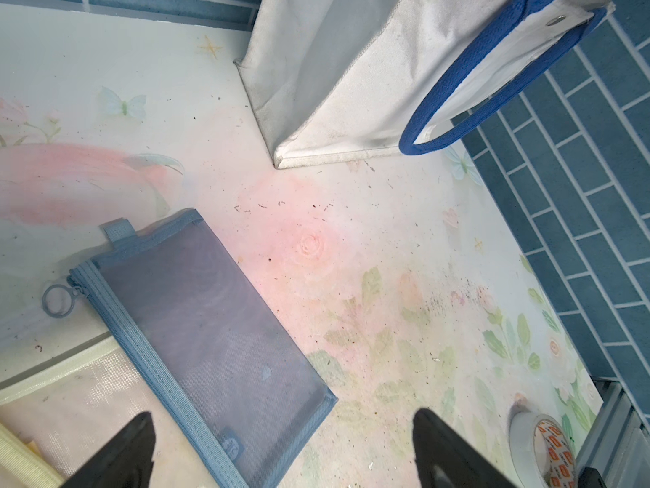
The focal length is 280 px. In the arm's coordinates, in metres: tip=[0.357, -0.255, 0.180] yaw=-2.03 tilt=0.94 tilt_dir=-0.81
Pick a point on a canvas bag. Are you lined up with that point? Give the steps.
Canvas bag: at (367, 60)
Spot straight below the gripper: (197, 393)
Offset right in the picture: about 0.089 m
Offset up in the picture: about 0.246 m
Picture right, in the arm's axes = (cos(yaw), sin(yaw)) = (cos(-2.03), sin(-2.03)) = (-0.443, -0.896)
Picture up, in the arm's axes = (-sin(yaw), cos(yaw)) = (0.896, -0.443)
Move = offset right * picture right + offset up * picture up = 0.089 * (-0.443, -0.896) + 0.246 * (0.896, -0.443) = (0.181, -0.189) m
Goal = tip + move = (0.357, -0.255) + (0.181, -0.189) = (0.538, -0.444) m
Distance to move = sqrt(0.181^2 + (-0.189)^2) = 0.262 m
Lined up (within 0.02 m)? 0.262 >= 0.02, so no
